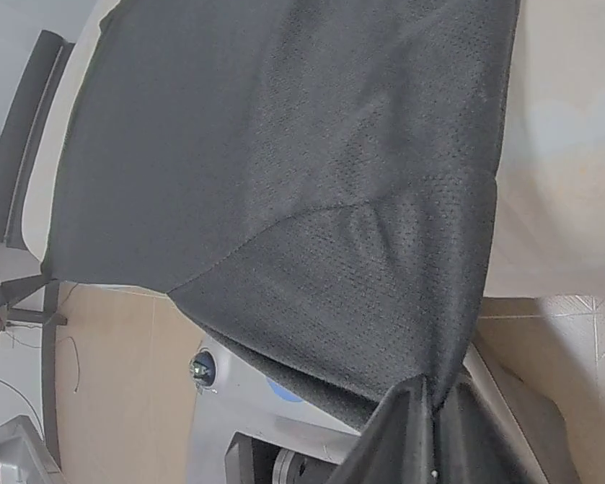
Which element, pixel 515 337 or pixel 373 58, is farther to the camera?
pixel 515 337

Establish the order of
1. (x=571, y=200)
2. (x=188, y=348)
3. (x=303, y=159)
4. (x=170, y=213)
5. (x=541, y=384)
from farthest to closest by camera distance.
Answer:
(x=188, y=348)
(x=541, y=384)
(x=170, y=213)
(x=303, y=159)
(x=571, y=200)

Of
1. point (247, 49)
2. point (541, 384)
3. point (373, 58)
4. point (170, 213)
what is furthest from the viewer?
point (541, 384)

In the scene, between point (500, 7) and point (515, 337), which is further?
point (515, 337)

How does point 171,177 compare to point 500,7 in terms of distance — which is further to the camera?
point 171,177

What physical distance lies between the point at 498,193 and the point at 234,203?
144 millimetres

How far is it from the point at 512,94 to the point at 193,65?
0.786 ft

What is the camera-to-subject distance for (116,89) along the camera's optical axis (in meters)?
0.40

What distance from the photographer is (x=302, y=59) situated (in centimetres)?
17.7

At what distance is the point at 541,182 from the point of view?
0.310 feet

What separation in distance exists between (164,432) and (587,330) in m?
1.17

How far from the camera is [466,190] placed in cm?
10.6

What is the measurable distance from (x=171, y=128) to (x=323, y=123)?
161mm

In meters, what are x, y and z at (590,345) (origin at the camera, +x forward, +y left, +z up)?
(0.359, -0.333, -0.139)

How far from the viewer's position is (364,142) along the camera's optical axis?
5.52 inches

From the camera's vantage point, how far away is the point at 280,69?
19.0 centimetres

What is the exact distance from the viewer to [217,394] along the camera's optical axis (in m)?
0.46

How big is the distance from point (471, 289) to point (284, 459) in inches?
18.19

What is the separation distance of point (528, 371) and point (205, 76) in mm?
479

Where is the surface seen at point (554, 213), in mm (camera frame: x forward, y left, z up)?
(99, -77, 7)

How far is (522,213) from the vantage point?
0.353ft

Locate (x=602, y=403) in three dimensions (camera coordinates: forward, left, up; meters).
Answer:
(0.338, -0.335, -0.210)

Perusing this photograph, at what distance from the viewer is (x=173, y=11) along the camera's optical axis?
0.32 metres
